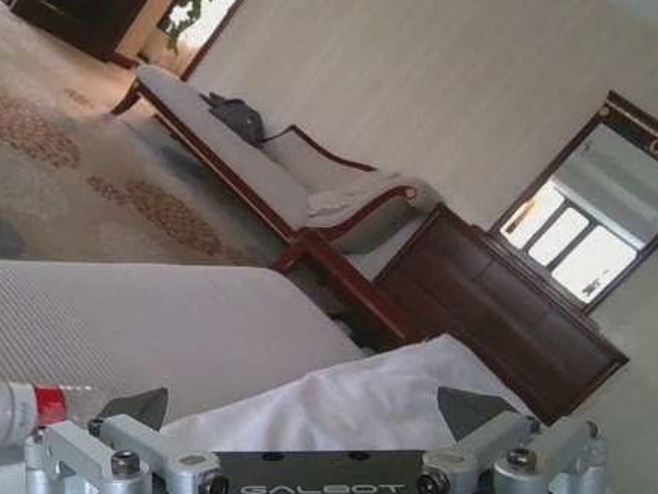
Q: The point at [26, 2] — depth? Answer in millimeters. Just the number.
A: 3871
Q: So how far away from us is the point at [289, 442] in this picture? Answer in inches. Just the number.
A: 24.2
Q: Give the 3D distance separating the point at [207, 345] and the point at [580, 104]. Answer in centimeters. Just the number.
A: 304.2
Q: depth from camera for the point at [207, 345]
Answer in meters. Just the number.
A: 1.055
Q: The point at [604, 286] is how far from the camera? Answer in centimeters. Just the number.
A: 331.9
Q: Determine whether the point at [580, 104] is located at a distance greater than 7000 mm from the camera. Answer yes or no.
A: no
